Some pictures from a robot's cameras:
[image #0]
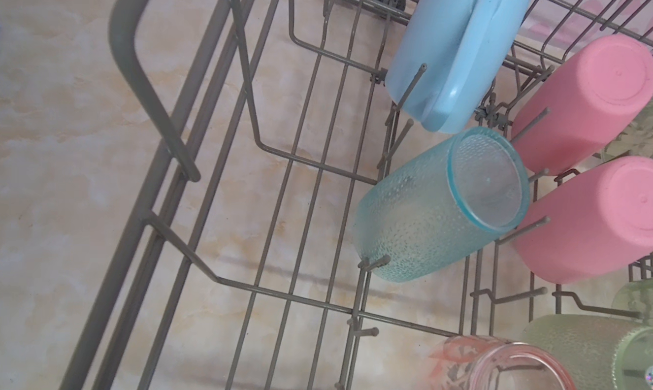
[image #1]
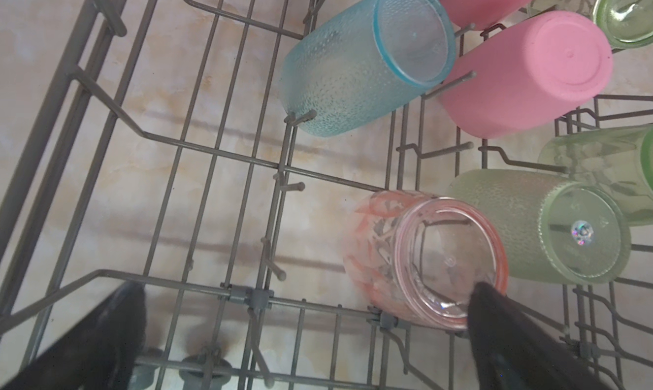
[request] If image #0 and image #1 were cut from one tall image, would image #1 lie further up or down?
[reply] down
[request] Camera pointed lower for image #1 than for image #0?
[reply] yes
